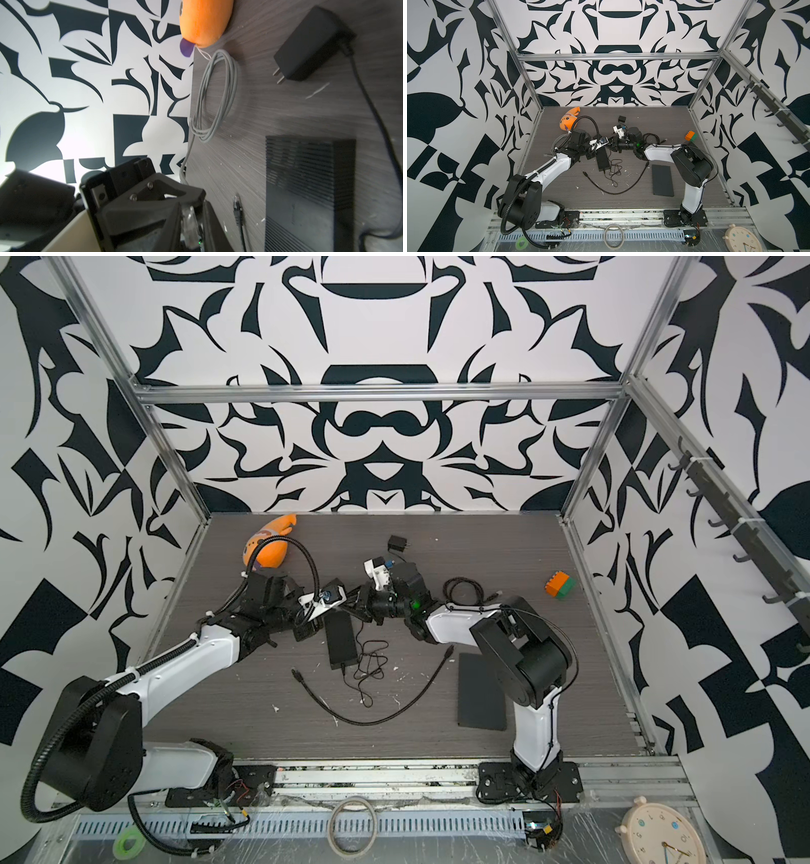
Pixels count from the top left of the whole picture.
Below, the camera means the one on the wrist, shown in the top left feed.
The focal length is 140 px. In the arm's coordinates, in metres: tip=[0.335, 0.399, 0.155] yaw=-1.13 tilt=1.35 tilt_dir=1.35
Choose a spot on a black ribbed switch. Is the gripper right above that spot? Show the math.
Black ribbed switch: pixel (305, 196)
Spot straight below the gripper: (308, 194)
Error right in the picture ≈ -0.002 m
Error up in the picture ≈ -0.002 m
Picture right, in the arm's axes = (cos(yaw), sin(yaw)) = (cos(-1.13), sin(-1.13)) = (0.427, -0.904)
Picture up, in the arm's axes = (-sin(yaw), cos(yaw)) = (0.904, 0.427)
Move = error right * picture right + error up * picture up = -0.002 * (0.427, -0.904) + (-0.002) * (0.904, 0.427) = (-0.003, 0.001) m
New position = tip + move = (0.335, 0.399) + (-0.003, 0.001) = (0.332, 0.400) m
Distance to move = sqrt((-0.003)^2 + 0.001^2) = 0.003 m
Lined up (within 0.02 m)? 0.003 < 0.02, so yes
